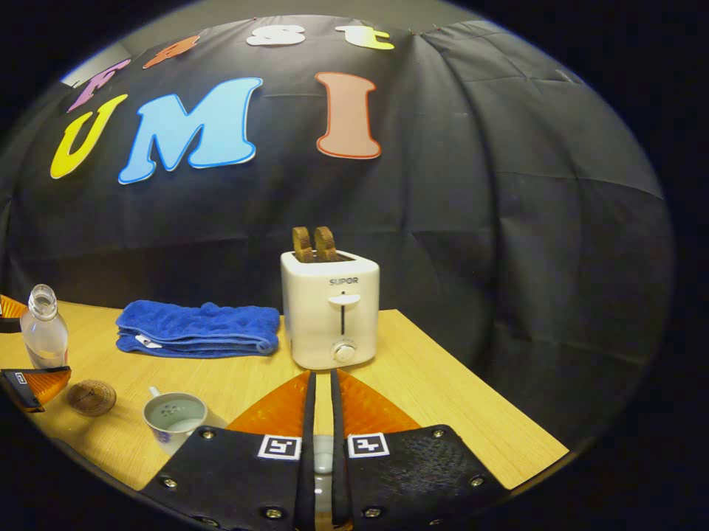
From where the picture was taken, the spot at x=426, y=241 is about 56.2cm away.
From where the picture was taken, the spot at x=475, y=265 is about 49.9cm away.
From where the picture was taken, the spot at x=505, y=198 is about 42.7cm away.
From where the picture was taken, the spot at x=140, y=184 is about 33.9cm away.
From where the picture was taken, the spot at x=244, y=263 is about 46.9cm away.
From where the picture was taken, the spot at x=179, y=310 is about 39.5cm away.
